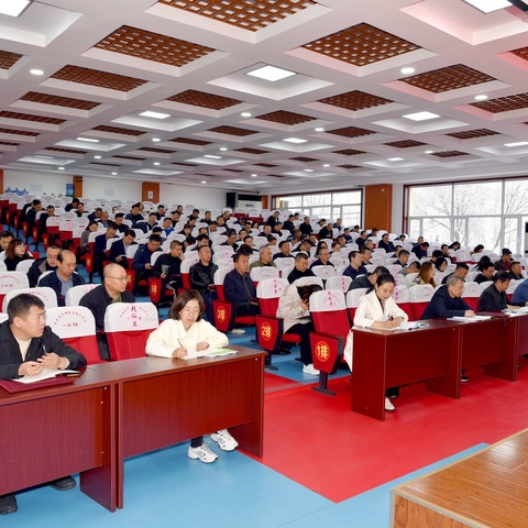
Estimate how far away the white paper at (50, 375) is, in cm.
268.9
